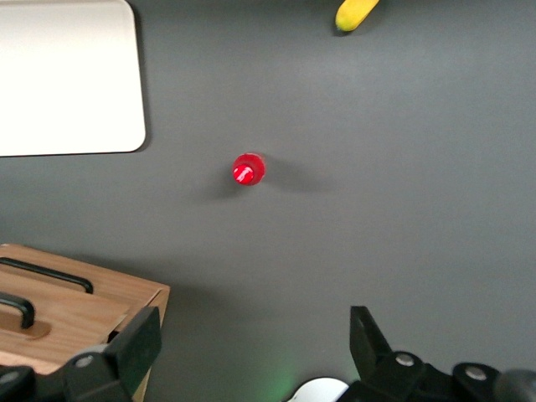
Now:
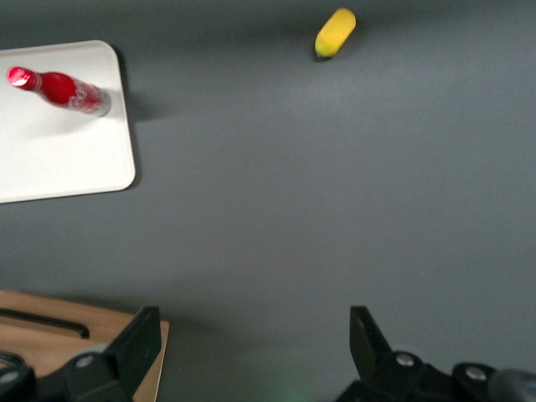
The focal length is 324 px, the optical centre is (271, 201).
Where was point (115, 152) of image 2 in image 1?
[126, 113]
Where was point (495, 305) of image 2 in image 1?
[488, 291]
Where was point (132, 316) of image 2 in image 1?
[134, 277]
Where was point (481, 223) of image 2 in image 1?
[483, 211]
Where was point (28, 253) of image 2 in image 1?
[34, 208]
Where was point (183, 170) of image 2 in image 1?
[194, 136]
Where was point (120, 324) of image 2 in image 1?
[122, 284]
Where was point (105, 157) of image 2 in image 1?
[116, 117]
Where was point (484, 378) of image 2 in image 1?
on the gripper
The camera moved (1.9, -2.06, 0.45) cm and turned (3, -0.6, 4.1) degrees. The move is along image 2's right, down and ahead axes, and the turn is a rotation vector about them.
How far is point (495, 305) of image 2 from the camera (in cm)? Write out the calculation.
Same point in image 1: (488, 291)
Lens distortion: small
Without the rotation = (488, 291) rotated by (-3, 0.6, -4.1) degrees = (503, 294)
Parallax in y = 294 − 305 = -11 px
Pixels from centre = 294 − 201 = 93 px
Depth = (focal length × move down − pixels from centre × move ahead) / parallax = (324 × (-2.06) − 93 × 0.45) / (-11) = (-667.44 − 41.85) / (-11) = -709.29 / (-11) = 64.5 cm
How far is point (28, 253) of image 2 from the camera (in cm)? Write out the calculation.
Same point in image 1: (34, 208)
Lens distortion: small
Without the rotation = (34, 208) rotated by (-3, 0.6, -4.1) degrees = (40, 242)
Parallax in x = 40 − 28 = 12 px
Pixels from centre = 40 − 271 = -231 px
Depth = (focal length × move right − pixels from centre × move ahead) / parallax = (324 × 1.9 − (-231) × 0.45) / 12 = (615.6 − (-103.95)) / 12 = 719.55 / 12 = 60.0 cm
